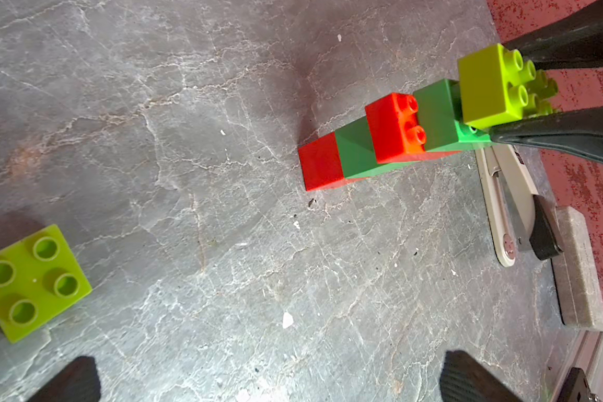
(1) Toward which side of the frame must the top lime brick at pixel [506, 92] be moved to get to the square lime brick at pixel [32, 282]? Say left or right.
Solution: Left.
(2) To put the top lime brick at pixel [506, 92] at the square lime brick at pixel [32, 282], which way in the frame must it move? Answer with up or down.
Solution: Down.
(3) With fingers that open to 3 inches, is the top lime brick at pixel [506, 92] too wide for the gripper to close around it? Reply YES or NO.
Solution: NO.
